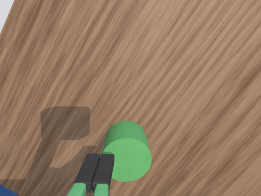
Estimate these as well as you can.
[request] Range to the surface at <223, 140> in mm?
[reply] 160 mm.
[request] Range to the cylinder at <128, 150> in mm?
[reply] 121 mm.
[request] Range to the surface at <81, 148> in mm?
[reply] 155 mm.
